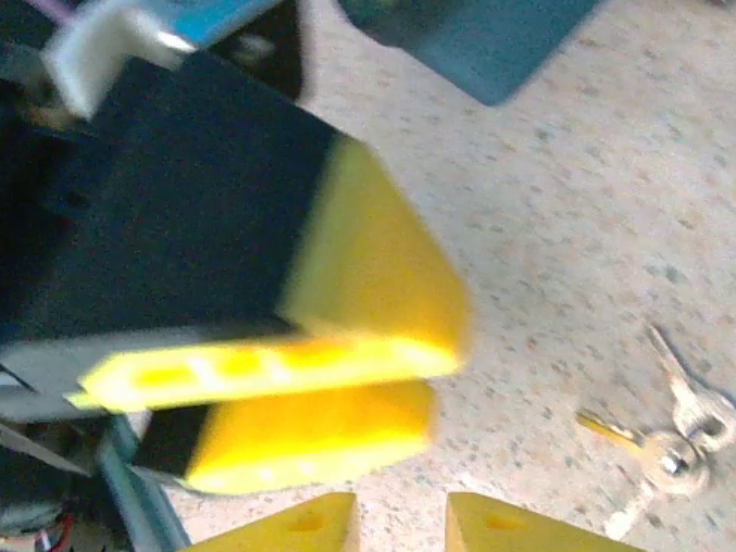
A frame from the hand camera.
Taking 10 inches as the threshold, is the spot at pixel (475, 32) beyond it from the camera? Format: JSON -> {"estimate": false}
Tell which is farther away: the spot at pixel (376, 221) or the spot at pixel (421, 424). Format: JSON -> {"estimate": "spot at pixel (421, 424)"}
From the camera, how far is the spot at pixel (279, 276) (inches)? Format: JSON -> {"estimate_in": 3.2}
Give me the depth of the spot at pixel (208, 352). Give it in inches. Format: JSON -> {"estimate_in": 3.2}
